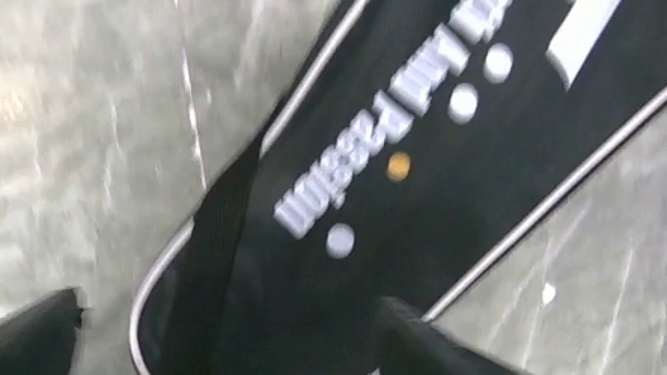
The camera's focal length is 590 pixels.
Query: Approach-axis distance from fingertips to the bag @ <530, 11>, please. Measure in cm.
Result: 15.6 cm
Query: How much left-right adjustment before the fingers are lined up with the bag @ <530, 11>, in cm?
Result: right: 12.5 cm
